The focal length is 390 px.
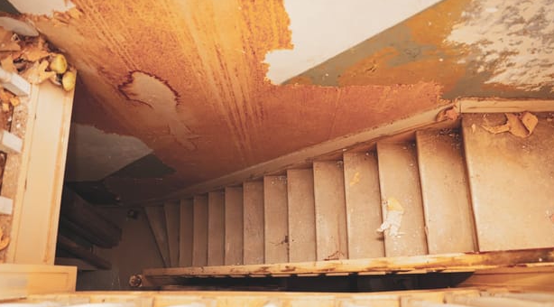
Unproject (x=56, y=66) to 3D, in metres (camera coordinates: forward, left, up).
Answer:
(1.79, 1.02, 0.40)

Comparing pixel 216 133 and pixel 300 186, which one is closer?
pixel 216 133

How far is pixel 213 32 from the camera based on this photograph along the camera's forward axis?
5.34 feet

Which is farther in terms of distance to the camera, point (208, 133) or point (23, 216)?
point (208, 133)

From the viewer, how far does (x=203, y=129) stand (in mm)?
2566

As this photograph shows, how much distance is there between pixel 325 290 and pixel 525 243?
181 cm

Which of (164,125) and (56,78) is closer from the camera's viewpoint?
(56,78)

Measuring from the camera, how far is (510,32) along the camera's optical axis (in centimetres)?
157

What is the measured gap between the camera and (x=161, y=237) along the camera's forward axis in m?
4.64

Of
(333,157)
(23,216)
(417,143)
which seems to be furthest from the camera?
(333,157)

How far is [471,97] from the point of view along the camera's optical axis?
211cm

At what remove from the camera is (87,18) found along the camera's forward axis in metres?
1.58

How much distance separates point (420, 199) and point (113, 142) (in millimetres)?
2142

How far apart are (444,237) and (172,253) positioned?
3049 mm

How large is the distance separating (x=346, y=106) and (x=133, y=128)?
1.40m

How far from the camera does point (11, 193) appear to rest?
5.34 feet

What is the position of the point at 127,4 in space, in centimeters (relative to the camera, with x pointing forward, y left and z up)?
(149, 58, 57)

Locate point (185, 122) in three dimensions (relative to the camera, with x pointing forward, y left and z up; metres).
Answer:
(2.47, 0.58, 0.20)

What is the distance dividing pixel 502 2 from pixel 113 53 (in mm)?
1623

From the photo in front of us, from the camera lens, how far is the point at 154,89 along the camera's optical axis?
210 cm

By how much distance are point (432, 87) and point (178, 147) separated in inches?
70.2

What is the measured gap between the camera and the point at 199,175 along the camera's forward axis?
3.50 metres

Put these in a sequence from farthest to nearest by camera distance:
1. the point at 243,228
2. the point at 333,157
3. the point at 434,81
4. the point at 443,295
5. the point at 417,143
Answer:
1. the point at 243,228
2. the point at 333,157
3. the point at 417,143
4. the point at 434,81
5. the point at 443,295
